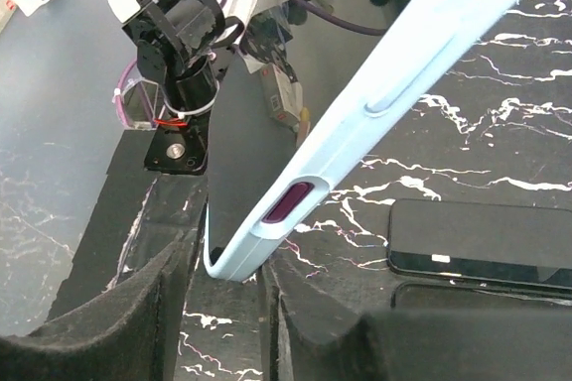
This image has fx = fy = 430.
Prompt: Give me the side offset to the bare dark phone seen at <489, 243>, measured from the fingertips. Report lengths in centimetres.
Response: Right: 21.1 centimetres.

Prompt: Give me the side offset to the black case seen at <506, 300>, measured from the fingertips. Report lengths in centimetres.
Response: Right: 21.0 centimetres.

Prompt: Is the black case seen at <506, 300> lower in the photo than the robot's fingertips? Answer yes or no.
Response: Yes.

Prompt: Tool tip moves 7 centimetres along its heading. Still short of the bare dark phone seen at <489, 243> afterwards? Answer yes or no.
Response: Yes.

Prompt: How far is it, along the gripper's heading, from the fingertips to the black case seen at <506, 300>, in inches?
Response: 2.6 inches.

